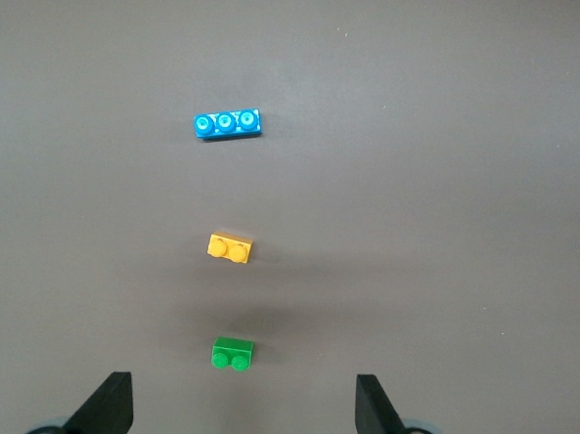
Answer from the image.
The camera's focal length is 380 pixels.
The yellow block sits sixteen inches from the gripper's fingertips.
